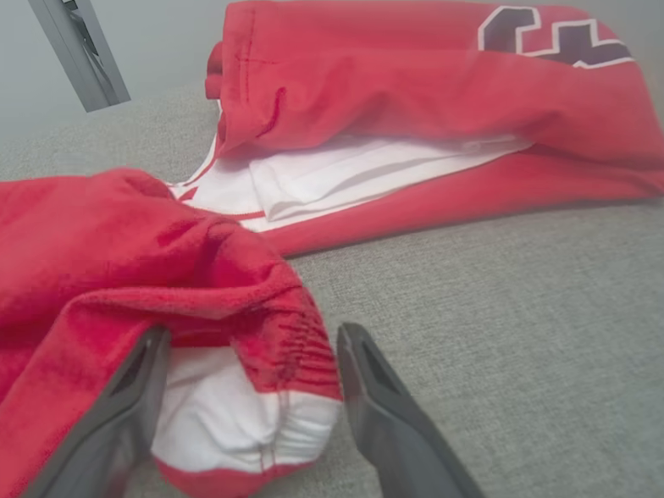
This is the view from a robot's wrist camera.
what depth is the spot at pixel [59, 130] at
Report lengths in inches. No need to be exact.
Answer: 12 in
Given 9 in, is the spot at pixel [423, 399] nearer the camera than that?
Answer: yes
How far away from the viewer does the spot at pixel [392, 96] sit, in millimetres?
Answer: 186 mm
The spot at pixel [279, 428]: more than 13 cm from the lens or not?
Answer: no
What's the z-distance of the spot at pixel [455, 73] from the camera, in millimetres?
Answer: 195 mm
